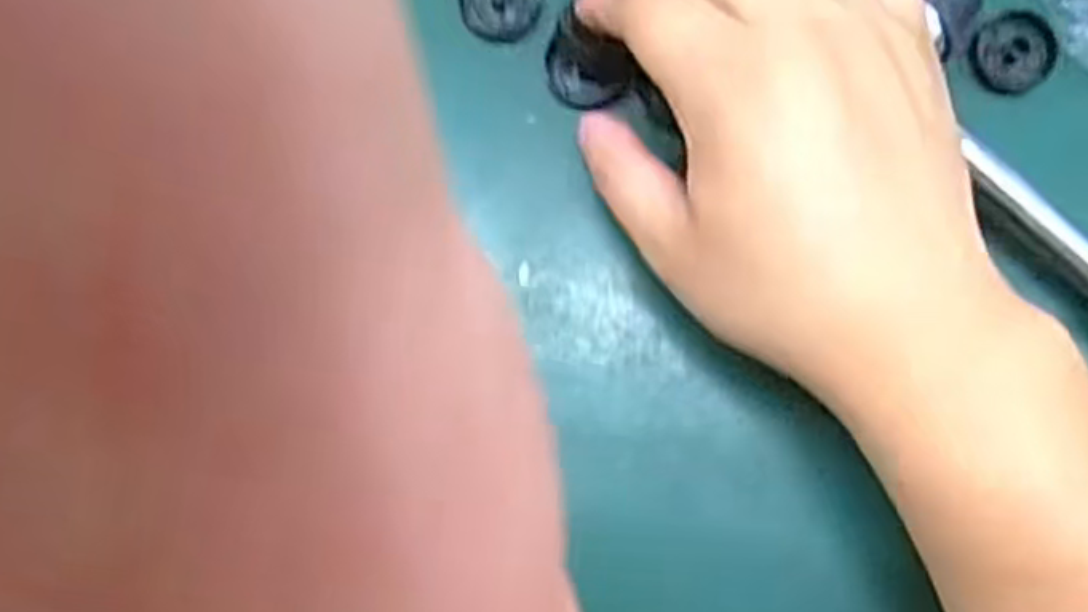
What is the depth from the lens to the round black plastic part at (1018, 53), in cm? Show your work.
Opposite edges: (967, 53), (1059, 53)
Actual span across the line of sight: about 2.9 cm
Apparent span = 1059 - 967 = 92 px
Focal length: about 1080 px
Distance = focal length * actual span / apparent span = 1080 * 2.9 / 92 = 34.0 cm
